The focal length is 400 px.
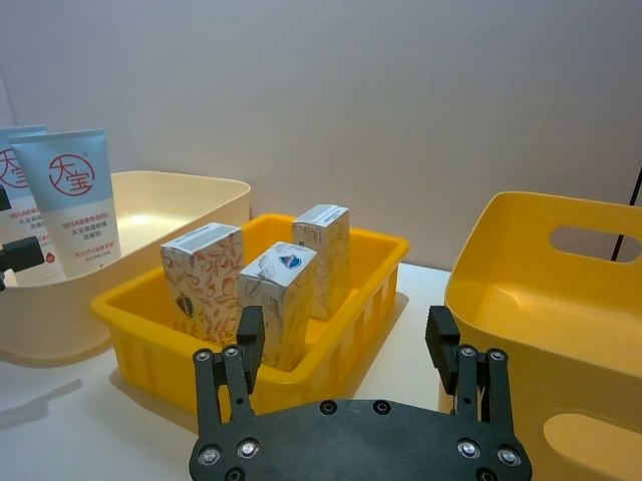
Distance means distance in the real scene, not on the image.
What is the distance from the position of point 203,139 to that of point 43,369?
1.231ft

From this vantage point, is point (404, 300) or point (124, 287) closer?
point (124, 287)

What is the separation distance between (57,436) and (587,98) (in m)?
0.54

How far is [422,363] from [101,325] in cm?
27.9

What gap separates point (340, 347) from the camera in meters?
0.29

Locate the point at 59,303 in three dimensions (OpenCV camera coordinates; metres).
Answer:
(-0.204, 0.049, 0.302)

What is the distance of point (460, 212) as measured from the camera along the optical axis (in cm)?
47.9

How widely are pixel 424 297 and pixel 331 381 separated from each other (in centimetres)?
19.7

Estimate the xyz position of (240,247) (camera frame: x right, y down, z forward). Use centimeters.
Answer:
(-7.1, 0.6, 34.2)

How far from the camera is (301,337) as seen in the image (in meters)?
0.31

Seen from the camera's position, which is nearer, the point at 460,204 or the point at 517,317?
the point at 517,317

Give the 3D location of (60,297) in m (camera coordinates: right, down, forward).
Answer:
(-0.202, 0.044, 0.301)

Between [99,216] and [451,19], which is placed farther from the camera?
[451,19]

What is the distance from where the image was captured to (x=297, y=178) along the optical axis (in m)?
0.55

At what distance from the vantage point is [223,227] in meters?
0.34

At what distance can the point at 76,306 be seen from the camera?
312 mm

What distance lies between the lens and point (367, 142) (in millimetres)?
492

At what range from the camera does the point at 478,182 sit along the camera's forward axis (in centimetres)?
45.8

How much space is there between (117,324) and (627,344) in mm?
441

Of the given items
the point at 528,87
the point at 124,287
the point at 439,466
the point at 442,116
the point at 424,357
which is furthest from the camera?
the point at 442,116

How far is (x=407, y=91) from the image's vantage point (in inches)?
17.79

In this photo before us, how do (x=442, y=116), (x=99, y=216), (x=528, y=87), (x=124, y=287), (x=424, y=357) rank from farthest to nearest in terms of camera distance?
(x=442, y=116)
(x=528, y=87)
(x=99, y=216)
(x=424, y=357)
(x=124, y=287)

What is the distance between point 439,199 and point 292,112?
0.724ft
